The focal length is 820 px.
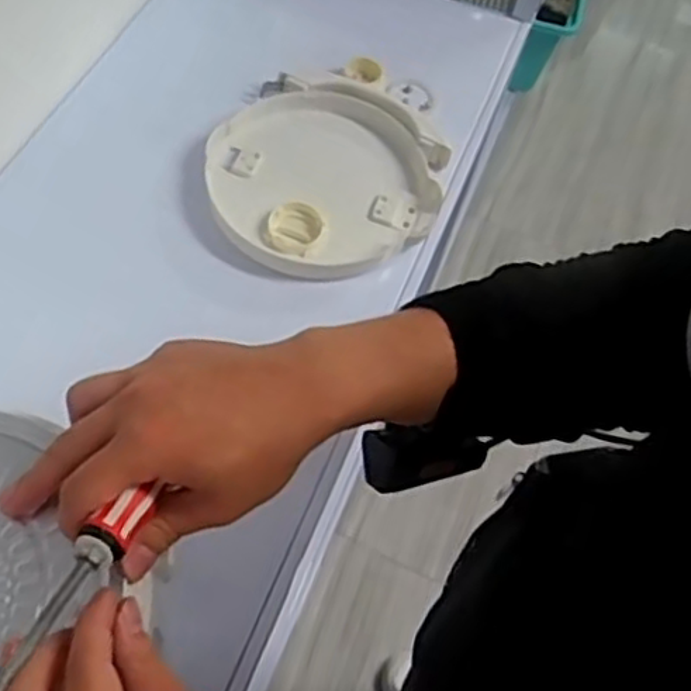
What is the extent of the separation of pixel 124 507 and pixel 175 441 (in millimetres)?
40

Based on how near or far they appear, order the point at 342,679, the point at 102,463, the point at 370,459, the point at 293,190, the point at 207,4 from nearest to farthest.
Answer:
the point at 102,463
the point at 370,459
the point at 293,190
the point at 207,4
the point at 342,679

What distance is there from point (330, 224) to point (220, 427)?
39.1 centimetres

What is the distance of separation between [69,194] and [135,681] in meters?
0.576

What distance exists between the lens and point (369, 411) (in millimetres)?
419

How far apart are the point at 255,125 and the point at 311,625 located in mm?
973

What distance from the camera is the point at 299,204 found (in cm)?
75.7

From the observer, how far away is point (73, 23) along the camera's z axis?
2.712ft

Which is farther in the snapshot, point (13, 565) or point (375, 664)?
point (375, 664)

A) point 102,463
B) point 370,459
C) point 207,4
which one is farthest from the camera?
point 207,4

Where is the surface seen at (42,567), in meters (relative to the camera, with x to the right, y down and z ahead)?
(-0.152, 0.110, 0.420)

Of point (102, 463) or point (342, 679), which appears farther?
point (342, 679)

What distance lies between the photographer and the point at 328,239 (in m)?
0.747

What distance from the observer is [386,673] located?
1527 millimetres

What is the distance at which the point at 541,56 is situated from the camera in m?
1.826

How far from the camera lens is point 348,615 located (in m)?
1.518

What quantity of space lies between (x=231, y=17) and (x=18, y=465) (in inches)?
25.20

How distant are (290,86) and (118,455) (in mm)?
537

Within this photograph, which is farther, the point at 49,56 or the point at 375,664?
the point at 375,664

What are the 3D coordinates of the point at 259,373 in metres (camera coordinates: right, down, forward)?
(-0.044, 0.013, 0.416)

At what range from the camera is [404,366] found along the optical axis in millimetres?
421

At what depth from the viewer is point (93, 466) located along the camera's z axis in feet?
1.271

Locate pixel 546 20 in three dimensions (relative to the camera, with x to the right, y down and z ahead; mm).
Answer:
(441, -710, 1747)
